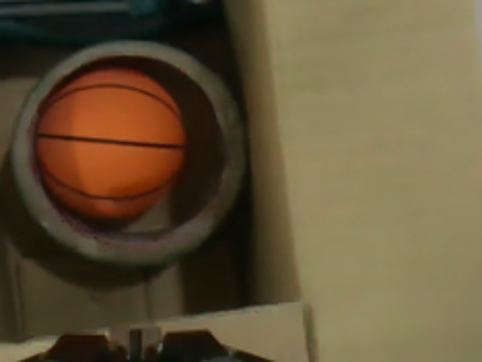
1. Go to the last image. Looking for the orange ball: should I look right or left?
Left
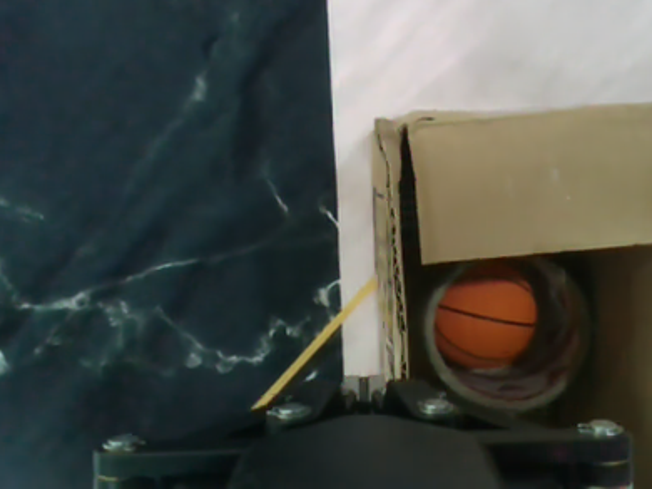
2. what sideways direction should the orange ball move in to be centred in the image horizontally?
Left
